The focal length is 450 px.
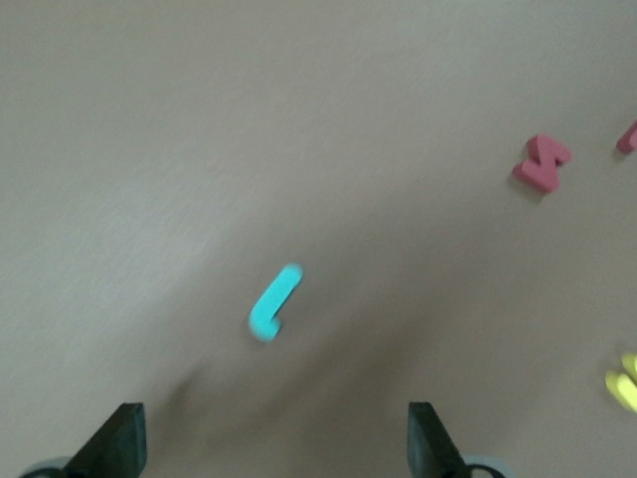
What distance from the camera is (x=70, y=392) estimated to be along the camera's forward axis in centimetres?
18.2

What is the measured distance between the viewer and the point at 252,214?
204 millimetres

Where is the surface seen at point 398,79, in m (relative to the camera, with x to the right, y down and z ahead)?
(0.040, -0.080, 0.224)

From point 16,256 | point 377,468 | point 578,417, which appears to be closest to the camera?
point 16,256

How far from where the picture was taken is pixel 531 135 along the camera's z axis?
236 millimetres

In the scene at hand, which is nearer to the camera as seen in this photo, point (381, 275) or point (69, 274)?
point (69, 274)

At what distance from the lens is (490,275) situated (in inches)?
8.82

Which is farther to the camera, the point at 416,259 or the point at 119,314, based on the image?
the point at 416,259

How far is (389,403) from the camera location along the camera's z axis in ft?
0.681

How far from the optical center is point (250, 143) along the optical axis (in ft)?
0.679

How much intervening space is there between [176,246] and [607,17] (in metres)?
0.263

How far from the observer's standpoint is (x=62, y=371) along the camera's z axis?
0.182 metres

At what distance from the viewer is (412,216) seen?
0.219 m

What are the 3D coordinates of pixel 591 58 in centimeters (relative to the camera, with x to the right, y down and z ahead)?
(15.0, -9.9, 24.7)

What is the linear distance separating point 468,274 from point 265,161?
113 millimetres

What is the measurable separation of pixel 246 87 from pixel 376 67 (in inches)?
2.59

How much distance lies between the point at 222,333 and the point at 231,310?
1.1cm

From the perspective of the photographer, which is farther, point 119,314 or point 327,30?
point 327,30

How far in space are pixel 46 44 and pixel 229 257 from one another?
12.5 cm

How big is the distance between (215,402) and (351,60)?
17.3 centimetres

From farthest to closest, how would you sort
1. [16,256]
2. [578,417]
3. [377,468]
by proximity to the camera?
[578,417]
[377,468]
[16,256]

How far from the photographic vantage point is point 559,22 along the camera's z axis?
24.6 centimetres

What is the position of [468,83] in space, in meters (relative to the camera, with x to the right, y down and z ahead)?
(0.077, -0.080, 0.232)
